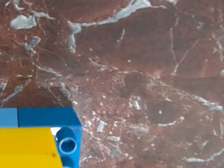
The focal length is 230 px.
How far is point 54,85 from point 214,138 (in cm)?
10.9

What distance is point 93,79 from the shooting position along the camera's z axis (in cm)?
13.7

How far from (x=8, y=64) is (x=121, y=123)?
3.01 inches

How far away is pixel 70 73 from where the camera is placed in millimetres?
130

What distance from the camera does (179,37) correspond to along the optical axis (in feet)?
0.486

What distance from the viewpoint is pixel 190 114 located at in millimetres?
170

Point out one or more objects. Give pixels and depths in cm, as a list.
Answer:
- dark-blue brick (49, 117): 12.4 cm

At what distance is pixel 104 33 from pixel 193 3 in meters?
0.048

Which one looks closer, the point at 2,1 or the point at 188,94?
the point at 2,1

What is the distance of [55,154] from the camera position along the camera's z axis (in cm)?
9.8

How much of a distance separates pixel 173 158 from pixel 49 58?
10.3 cm

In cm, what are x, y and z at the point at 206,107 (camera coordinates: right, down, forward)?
(5.1, 1.2, 17.2)

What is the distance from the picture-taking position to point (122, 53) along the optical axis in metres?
0.138

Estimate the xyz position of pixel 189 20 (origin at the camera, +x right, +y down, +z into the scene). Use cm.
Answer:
(3.8, -3.3, 14.7)

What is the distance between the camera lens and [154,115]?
0.527 ft

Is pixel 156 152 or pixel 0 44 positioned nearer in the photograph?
pixel 0 44

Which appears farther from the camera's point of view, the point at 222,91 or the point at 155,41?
the point at 222,91

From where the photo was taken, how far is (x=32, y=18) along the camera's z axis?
11.1 centimetres
